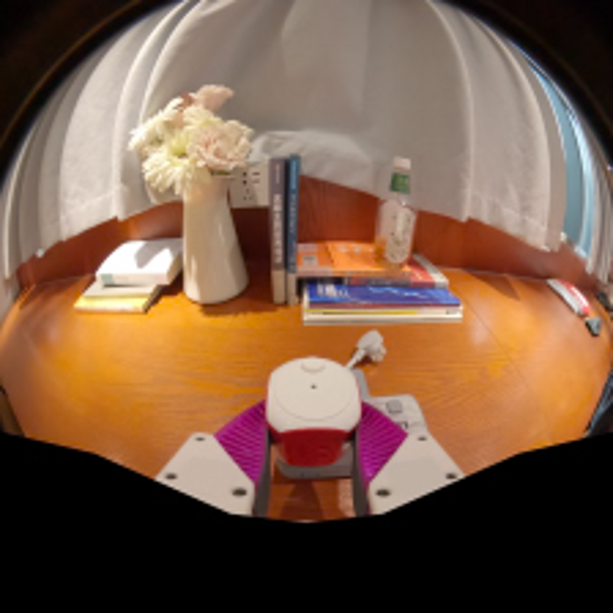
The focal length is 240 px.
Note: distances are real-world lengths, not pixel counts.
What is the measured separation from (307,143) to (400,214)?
0.237 meters

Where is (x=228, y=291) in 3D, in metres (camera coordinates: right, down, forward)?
(-0.138, -0.025, 0.406)

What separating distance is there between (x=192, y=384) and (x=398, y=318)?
0.314m

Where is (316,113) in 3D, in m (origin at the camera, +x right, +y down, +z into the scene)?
(0.019, -0.398, 0.375)

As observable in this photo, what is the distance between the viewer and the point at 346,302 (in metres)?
0.370

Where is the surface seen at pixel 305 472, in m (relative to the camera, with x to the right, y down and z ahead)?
(-0.002, 0.141, 0.167)

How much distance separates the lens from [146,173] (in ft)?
0.725

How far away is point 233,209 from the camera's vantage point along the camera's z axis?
46.6cm

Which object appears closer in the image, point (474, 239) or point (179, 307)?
point (179, 307)

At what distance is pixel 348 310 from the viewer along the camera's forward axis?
0.369 m

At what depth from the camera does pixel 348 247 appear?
48.5cm

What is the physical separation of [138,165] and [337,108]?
0.411m

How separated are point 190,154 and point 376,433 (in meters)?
0.335

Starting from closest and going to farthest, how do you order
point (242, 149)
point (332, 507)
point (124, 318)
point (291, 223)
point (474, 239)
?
1. point (332, 507)
2. point (242, 149)
3. point (291, 223)
4. point (124, 318)
5. point (474, 239)

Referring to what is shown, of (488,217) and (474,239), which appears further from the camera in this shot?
(474,239)

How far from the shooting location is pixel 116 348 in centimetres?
29.3

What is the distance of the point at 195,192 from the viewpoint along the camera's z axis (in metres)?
0.313

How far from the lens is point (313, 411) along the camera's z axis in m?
0.106

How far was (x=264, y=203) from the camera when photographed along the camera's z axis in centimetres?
43.2

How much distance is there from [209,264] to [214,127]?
224 mm

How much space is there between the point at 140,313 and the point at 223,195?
0.265 meters

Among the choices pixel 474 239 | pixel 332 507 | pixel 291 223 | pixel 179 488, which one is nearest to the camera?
pixel 179 488

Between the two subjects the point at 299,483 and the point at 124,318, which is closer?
the point at 299,483
